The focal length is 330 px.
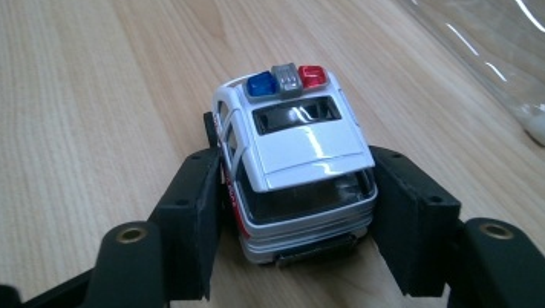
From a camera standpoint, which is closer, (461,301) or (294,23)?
(461,301)

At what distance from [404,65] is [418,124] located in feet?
0.105

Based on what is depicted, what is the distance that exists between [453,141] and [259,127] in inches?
3.44

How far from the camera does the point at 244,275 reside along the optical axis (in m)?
0.102

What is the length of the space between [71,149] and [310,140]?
3.75 inches

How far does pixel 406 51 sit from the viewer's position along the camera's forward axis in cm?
15.2

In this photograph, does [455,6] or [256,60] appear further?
[455,6]

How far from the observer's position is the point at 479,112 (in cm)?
13.6

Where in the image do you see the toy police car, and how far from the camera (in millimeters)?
(290, 164), 74 millimeters

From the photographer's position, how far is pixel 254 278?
0.102 meters

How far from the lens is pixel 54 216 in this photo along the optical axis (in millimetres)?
109

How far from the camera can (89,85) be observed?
13.8 cm

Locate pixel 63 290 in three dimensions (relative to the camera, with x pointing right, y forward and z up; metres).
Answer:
(-0.037, 0.058, -0.024)

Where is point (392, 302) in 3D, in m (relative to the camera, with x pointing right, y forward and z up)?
(0.036, 0.100, -0.044)

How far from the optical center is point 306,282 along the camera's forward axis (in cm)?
10.2

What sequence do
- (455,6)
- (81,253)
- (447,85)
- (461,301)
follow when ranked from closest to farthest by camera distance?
(461,301), (81,253), (447,85), (455,6)

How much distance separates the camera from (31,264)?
10.2cm

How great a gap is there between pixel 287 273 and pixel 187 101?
0.077 metres
